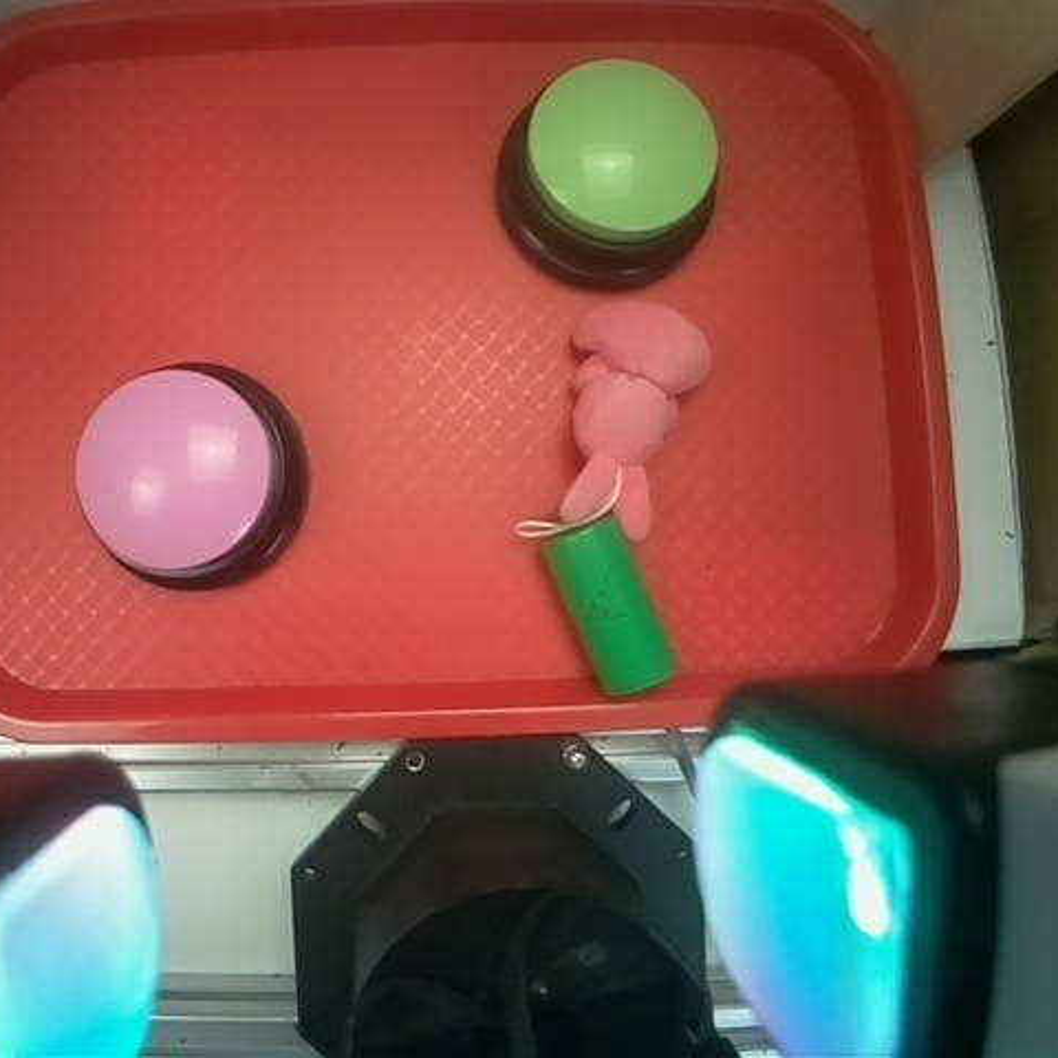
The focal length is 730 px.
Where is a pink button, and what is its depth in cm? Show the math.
Pixel: (186, 468)
Edges: (188, 366), (188, 585)
Apparent size = 585 - 366 = 219 px
Actual size ≈ 7.8 cm
Depth = focal length * actual size / apparent size = 730 * 7.8 / 219 = 26.0 cm
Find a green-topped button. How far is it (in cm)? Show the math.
Pixel: (622, 155)
Edges: (525, 153), (717, 153)
Apparent size = 717 - 525 = 192 px
Actual size ≈ 7.1 cm
Depth = focal length * actual size / apparent size = 730 * 7.1 / 192 = 27.0 cm
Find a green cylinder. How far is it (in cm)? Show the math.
Pixel: (613, 607)
Edges: (578, 522), (659, 683)
Apparent size = sqrt((659 - 578)^2 + (683 - 522)^2) = 180 px
Actual size ≈ 6.5 cm
Depth = focal length * actual size / apparent size = 730 * 6.5 / 180 = 26.4 cm
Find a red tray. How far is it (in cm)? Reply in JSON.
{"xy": [208, 199], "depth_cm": 28.9}
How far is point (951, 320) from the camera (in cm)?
29.8
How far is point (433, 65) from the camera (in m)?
0.29
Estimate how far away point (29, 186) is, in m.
0.29
